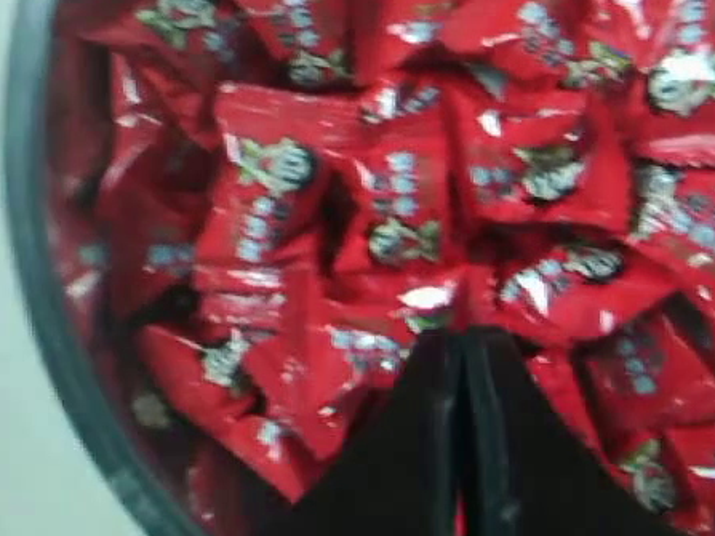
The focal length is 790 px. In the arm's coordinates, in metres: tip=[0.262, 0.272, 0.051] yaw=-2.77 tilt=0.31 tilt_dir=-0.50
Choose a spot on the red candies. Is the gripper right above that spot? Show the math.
Red candies: pixel (519, 167)
Spot straight below the gripper: (501, 308)
Gap right in the picture ≈ 0.003 m
Gap up in the picture ≈ 0.029 m
Picture right, in the arm's axes = (cos(yaw), sin(yaw)) = (cos(-2.77), sin(-2.77)) = (-0.932, -0.363)
Picture up, in the arm's axes = (-sin(yaw), cos(yaw)) = (0.363, -0.932)
Move = gap right · picture right + gap up · picture up = 0.003 · (-0.932, -0.363) + 0.029 · (0.363, -0.932) = (0.008, -0.028) m
Goal = tip + move = (0.262, 0.272) + (0.008, -0.028) = (0.270, 0.244) m
Length of the move = √(0.008² + (-0.028)²) = 0.029 m
Lined up (within 0.02 m)? 0.029 ≥ 0.02, so no
